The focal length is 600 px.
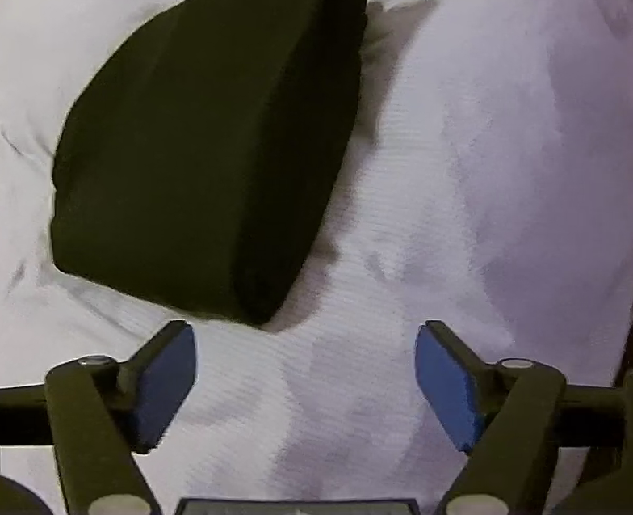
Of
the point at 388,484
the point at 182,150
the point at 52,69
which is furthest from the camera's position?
the point at 52,69

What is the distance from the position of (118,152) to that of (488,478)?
1.208ft

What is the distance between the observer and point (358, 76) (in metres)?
0.325

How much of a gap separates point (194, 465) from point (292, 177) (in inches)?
5.82

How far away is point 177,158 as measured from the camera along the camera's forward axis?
337 millimetres

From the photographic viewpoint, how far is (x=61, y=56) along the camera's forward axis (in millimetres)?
618

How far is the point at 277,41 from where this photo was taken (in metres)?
0.322

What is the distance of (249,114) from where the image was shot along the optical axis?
308 millimetres

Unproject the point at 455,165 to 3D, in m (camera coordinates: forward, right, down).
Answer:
(0.290, 0.069, -0.045)

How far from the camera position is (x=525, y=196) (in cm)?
29.2

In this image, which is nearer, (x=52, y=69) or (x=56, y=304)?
(x=56, y=304)

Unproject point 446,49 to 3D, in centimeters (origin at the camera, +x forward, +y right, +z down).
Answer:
(32.2, 7.4, -11.7)

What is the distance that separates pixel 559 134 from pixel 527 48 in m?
0.052

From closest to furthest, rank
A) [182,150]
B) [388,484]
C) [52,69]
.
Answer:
[388,484] → [182,150] → [52,69]

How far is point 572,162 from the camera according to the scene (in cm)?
31.2

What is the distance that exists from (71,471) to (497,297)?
0.236 m

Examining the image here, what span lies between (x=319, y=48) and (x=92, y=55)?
1.243 ft

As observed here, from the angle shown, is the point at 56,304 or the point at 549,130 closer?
the point at 549,130

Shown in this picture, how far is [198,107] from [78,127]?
0.150 m

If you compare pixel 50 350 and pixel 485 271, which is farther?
pixel 50 350

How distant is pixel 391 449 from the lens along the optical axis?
0.817 ft

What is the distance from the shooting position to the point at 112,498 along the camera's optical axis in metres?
0.063

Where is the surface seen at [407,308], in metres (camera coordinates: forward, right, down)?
(0.267, 0.040, 0.023)
